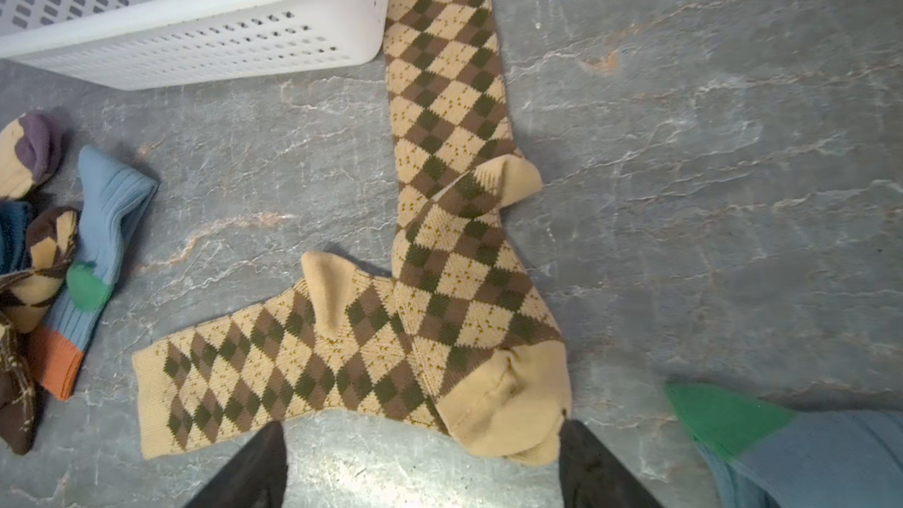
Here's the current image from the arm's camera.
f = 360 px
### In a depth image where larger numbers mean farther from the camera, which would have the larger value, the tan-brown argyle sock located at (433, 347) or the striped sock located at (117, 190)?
the striped sock

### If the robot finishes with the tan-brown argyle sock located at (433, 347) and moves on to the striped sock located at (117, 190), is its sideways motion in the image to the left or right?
left

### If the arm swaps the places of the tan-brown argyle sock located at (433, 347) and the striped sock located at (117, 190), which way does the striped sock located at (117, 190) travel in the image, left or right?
right

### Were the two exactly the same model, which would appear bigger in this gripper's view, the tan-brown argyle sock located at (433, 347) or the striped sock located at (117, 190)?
the tan-brown argyle sock

